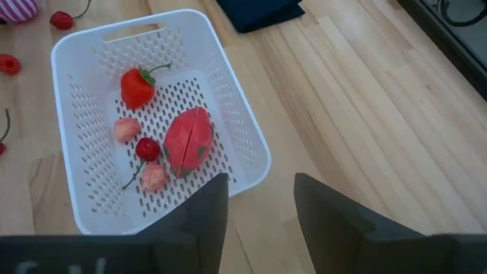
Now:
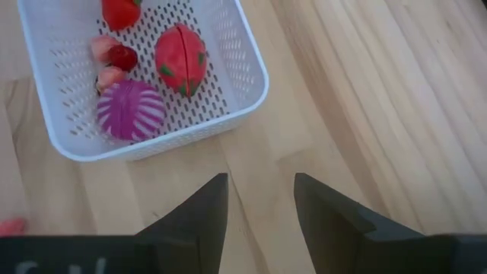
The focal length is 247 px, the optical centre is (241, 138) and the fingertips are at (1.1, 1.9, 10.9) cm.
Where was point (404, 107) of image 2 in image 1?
[399, 163]
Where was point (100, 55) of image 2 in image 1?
[121, 137]
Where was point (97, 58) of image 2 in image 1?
[118, 138]
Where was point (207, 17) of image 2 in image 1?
[212, 93]
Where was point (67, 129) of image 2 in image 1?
[89, 207]
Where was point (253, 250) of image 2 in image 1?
out of view
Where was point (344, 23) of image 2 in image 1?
[334, 89]
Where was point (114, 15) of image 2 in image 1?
[132, 97]
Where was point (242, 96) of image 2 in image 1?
[248, 165]
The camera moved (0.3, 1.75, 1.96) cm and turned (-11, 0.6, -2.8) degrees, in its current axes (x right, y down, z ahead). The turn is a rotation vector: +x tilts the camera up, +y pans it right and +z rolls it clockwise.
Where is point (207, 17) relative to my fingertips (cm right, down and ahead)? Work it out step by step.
In image 1: (212, 93)
Lens distortion: small
Without the rotation = (212, 93) rotated by (11, -0.6, 2.8) degrees = (211, 40)
Parallax in y = 40 - 17 = 23 px
Pixels from centre = 40 - 138 = -98 px
Depth = (focal length * move down - pixels from centre * move ahead) / parallax = (247 * 1.75 - (-98) * 1.96) / 23 = (432.25 - (-192.08)) / 23 = 624.33 / 23 = 27.1 cm
Right of the camera = (x - centre x) * depth / focal length = (207 - 241) * 27.1 / 247 = -3.7 cm
Down from the camera = (y - centre y) * depth / focal length = (17 - 138) * 27.1 / 247 = -13.3 cm
From the fingertips = (right, down, depth) - fingertips = (-3.7, -13.3, 27.1) - (1.1, 1.9, 10.9) = (-4.8, -15.2, 16.2) cm
Would the fingertips close on that exact spot? no
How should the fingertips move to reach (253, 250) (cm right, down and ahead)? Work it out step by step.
In image 1: out of view, so can't triangulate
Depth ~ 23.0 cm
Right of the camera = (x - centre x) * depth / focal length = (253 - 241) * 23.0 / 247 = 1.1 cm
Down from the camera = (y - centre y) * depth / focal length = (250 - 138) * 23.0 / 247 = 10.4 cm
From the fingertips = (right, down, depth) - fingertips = (1.1, 10.4, 23.0) - (1.1, 1.9, 10.9) = (0.0, 8.5, 12.1) cm
Would the fingertips close on that exact spot? no
